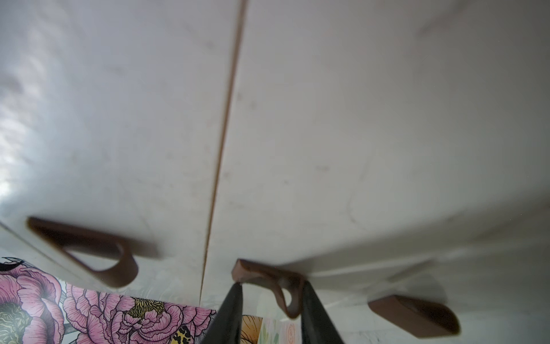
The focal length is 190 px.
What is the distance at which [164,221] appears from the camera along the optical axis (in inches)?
2.62

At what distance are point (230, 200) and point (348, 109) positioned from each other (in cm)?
3.7

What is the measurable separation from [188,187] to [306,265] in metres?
0.06

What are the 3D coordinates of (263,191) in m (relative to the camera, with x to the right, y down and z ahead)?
(-0.002, 0.003, 0.051)

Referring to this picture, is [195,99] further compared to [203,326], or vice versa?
[203,326]

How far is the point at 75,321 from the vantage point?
1.545 feet

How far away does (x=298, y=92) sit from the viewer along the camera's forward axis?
3.6cm

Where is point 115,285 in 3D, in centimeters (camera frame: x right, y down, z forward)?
(-6.9, 4.4, 8.5)

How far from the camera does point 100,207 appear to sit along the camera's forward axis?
0.06 meters

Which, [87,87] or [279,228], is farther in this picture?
[279,228]

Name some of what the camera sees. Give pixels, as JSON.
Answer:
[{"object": "brown handle", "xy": [268, 278]}]

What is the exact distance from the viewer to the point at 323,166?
4.3 cm

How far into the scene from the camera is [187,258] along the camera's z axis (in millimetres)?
94

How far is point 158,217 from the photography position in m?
0.06

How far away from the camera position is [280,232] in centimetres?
6.6

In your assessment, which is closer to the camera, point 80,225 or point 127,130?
point 127,130

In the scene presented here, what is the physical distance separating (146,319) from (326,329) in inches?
24.66
